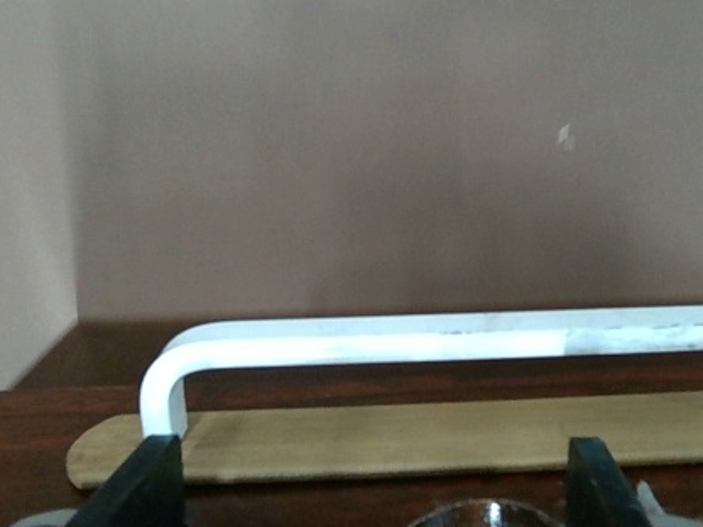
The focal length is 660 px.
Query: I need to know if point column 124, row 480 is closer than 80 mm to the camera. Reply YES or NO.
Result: NO
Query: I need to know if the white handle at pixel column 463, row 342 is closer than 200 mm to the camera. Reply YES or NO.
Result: YES
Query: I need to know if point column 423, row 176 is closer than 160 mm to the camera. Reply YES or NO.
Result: NO
